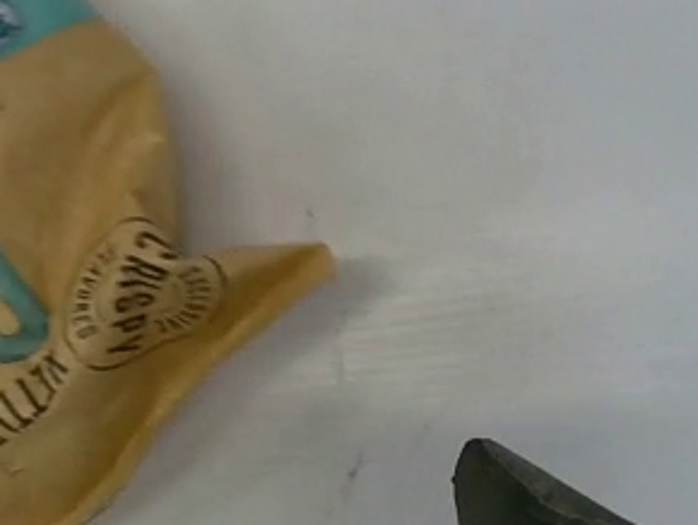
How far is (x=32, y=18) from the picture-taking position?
258mm

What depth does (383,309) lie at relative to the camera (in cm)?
29.1

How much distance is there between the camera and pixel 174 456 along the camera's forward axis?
297 mm

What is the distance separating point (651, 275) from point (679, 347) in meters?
0.022

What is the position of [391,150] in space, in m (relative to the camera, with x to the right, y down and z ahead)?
(0.012, -0.033, 0.295)

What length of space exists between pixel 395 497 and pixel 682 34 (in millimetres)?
156

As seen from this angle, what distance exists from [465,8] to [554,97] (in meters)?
0.038

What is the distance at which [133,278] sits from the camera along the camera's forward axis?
23.1 cm

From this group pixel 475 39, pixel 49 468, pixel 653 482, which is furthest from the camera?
pixel 475 39

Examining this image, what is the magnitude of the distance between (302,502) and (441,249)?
0.290 feet

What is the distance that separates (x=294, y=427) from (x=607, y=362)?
9.4 centimetres

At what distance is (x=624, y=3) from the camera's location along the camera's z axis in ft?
0.947

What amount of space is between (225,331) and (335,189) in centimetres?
6.8

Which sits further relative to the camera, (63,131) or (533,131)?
(533,131)

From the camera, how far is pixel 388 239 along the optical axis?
0.293 meters

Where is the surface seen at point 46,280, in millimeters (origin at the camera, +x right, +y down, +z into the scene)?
(-77, 5, 235)

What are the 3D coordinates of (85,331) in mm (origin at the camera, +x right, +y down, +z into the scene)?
(-66, 17, 230)

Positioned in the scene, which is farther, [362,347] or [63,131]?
[362,347]

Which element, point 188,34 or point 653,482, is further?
point 188,34

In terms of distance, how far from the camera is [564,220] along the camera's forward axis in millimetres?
285

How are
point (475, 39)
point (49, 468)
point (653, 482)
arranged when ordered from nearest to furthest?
point (49, 468)
point (653, 482)
point (475, 39)

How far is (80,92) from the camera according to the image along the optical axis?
0.260 m

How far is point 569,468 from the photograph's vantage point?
0.913ft
